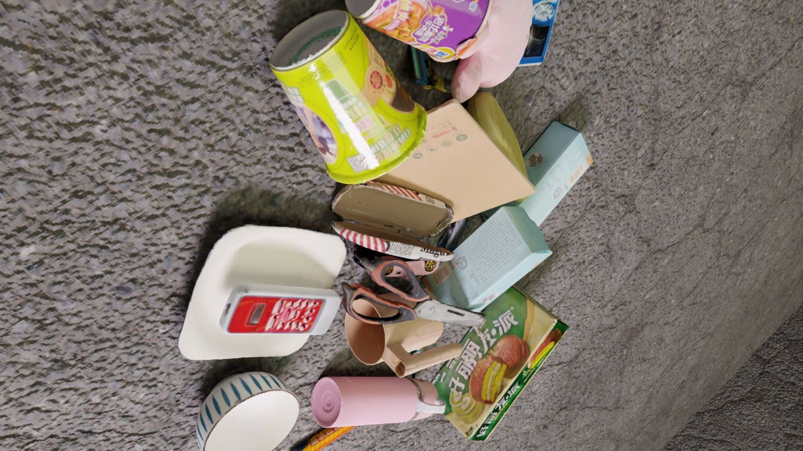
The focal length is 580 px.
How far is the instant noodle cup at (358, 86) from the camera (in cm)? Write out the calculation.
Endpoints: (289, 31), (396, 166)
Actual span: about 15.4 cm
Span in pixels = sqrt((396 - 289)^2 + (166 - 31)^2) = 172 px
Depth = focal length * actual span / span in pixels = 580 * 15.4 / 172 = 51.9 cm
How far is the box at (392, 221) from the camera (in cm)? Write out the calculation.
Endpoints: (333, 224), (454, 254)
Actual span: about 14.2 cm
Span in pixels = sqrt((454 - 333)^2 + (254 - 224)^2) = 125 px
Depth = focal length * actual span / span in pixels = 580 * 14.2 / 125 = 65.9 cm
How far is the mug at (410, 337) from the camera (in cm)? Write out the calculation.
Endpoints: (344, 318), (461, 352)
Actual span: about 15.6 cm
Span in pixels = sqrt((461 - 344)^2 + (352 - 318)^2) = 122 px
Depth = focal length * actual span / span in pixels = 580 * 15.6 / 122 = 74.2 cm
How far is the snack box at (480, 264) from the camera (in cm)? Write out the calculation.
Endpoints: (438, 300), (534, 223)
Actual span: about 16.2 cm
Span in pixels = sqrt((534 - 438)^2 + (300 - 223)^2) = 123 px
Depth = focal length * actual span / span in pixels = 580 * 16.2 / 123 = 76.4 cm
